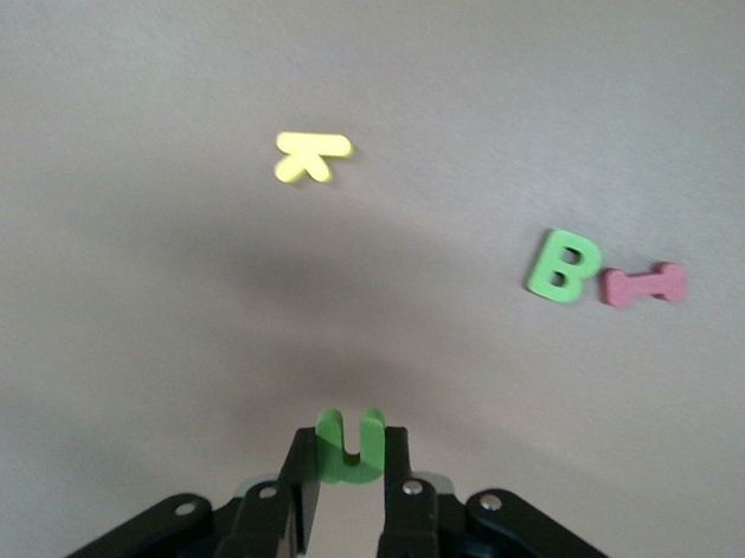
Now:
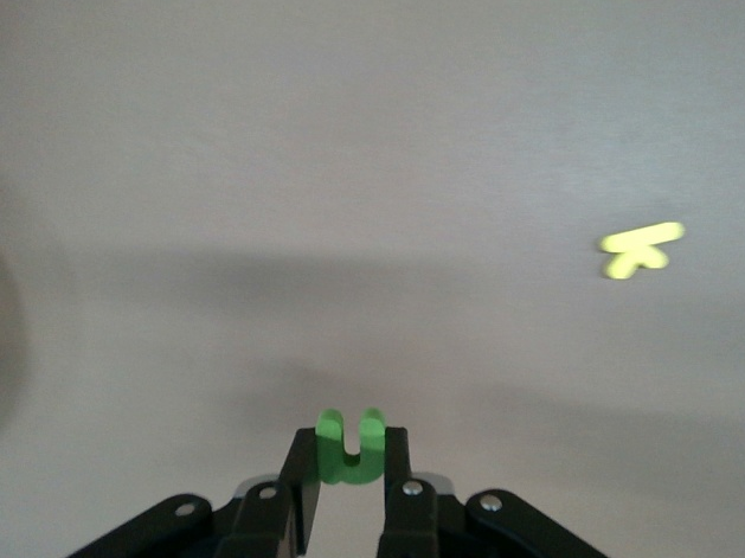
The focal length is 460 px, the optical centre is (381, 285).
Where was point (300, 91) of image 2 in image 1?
out of view
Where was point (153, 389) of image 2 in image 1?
out of view
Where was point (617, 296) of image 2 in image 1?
[287, 204]
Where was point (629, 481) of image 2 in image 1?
[256, 399]
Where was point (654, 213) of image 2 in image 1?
[342, 128]
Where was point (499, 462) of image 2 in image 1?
[139, 341]
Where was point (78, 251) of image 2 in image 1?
out of view
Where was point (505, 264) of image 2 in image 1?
[189, 137]
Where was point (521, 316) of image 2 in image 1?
[192, 196]
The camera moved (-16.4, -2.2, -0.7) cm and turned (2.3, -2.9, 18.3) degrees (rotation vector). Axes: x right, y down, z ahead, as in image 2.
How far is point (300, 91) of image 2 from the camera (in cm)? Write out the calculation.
Same point in image 1: out of view, so can't triangulate
Depth by eye ~ 23.9 cm
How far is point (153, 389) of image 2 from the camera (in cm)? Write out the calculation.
Same point in image 1: out of view, so can't triangulate
Depth by eye ~ 27.3 cm
